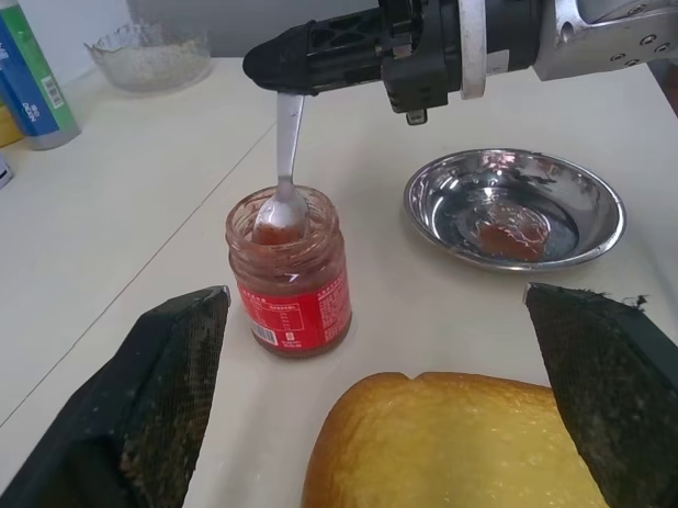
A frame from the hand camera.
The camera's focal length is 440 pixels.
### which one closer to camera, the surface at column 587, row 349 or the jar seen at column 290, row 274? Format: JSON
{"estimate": "surface at column 587, row 349"}

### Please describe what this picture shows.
A robotic gripper holds a spoon in an open red-labelled jar on a white table, with a shiny metal bowl nearby and a piece of bread between the dark gripper fingers in the foreground.

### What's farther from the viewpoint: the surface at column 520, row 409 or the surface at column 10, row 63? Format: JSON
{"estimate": "surface at column 10, row 63"}

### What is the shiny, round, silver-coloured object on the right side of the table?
A metal bowl

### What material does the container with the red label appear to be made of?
Glass

